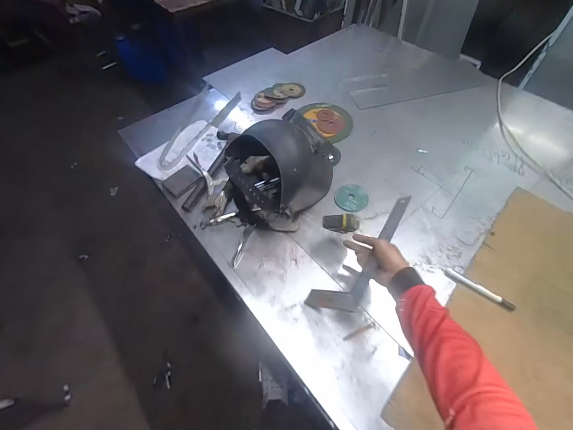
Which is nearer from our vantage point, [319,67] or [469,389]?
[469,389]

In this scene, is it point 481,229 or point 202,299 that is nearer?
point 481,229

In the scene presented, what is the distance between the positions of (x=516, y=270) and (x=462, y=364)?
17.05 inches

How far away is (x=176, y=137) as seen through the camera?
35.40 inches

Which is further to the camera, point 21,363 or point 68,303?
point 68,303

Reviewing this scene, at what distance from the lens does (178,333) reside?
133.5cm

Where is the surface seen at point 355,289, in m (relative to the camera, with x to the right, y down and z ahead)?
(0.131, 0.142, 0.528)

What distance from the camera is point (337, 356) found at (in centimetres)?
55.9

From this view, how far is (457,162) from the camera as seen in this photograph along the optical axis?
0.843 m

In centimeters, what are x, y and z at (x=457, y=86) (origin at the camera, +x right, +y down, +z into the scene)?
(63.0, -47.3, 101.6)

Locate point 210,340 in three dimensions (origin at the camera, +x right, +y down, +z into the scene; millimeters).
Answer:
(-371, 608, 1344)

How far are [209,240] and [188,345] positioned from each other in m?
0.862

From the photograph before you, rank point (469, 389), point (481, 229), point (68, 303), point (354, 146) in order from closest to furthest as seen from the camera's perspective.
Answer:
point (469, 389) < point (481, 229) < point (354, 146) < point (68, 303)

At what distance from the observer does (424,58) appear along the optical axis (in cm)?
114.3

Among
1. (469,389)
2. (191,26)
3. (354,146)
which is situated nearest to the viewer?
(469,389)

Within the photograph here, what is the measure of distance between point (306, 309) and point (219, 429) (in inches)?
38.13

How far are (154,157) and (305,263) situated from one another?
0.591 metres

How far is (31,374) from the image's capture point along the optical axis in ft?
4.437

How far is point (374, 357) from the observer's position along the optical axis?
560mm

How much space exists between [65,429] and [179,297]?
687mm

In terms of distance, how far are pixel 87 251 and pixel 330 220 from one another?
1.690 metres

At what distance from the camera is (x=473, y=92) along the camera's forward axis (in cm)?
100.3

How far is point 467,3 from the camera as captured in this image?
128.4 centimetres
